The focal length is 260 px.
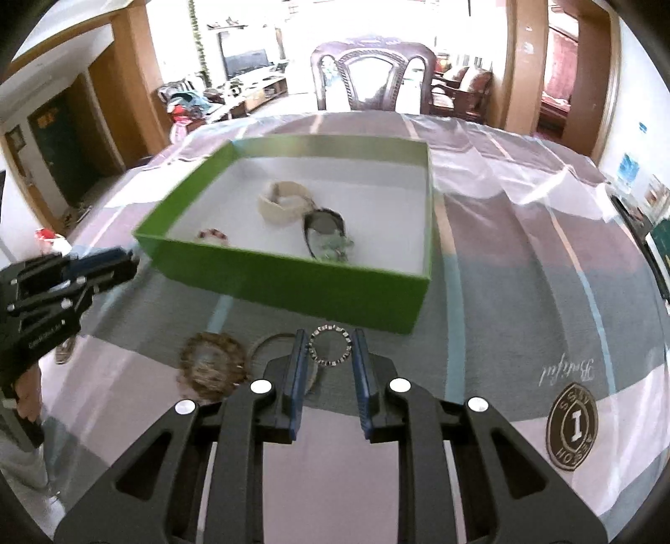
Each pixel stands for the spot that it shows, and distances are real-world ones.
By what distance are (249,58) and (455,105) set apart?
3.618m

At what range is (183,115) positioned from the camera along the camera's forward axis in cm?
216.6

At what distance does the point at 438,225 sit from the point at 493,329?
134 millimetres

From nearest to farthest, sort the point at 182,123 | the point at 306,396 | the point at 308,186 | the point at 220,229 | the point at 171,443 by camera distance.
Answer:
the point at 171,443 → the point at 306,396 → the point at 220,229 → the point at 308,186 → the point at 182,123

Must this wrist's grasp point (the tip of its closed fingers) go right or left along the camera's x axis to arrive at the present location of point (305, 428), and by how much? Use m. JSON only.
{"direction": "left", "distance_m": 0.020}

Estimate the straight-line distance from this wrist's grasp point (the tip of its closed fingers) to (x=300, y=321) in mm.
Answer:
91

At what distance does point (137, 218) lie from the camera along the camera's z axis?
366mm

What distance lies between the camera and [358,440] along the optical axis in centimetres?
15.2

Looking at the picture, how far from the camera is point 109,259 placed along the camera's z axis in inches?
5.57

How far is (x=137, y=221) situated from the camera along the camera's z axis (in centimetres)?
35.9

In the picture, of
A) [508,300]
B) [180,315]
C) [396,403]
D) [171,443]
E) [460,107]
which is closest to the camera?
[171,443]

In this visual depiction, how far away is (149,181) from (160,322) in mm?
431

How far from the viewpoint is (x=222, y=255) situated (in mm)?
180

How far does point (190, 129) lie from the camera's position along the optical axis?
2.329m

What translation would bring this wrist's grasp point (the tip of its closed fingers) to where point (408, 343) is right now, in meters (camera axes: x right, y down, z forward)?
(0.060, 0.019, 0.064)

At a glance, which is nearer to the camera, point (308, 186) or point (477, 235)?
point (477, 235)

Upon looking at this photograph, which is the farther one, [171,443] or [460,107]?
[460,107]

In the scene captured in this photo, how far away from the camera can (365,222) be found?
11.12 inches

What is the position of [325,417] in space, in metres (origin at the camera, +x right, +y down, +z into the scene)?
(-0.004, 0.103, 0.165)

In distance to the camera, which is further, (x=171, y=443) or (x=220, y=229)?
(x=220, y=229)

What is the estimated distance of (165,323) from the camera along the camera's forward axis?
0.734 feet

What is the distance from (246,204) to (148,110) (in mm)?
3268

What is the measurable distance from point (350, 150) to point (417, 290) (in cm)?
22.0

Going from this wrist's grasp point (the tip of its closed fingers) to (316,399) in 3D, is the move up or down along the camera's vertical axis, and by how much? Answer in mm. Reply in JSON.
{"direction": "down", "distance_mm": 56}

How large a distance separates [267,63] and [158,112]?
2.668m

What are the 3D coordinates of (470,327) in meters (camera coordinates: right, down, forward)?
(0.118, 0.046, 0.193)

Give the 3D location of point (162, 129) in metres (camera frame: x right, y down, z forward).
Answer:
(-2.056, -1.747, 2.275)
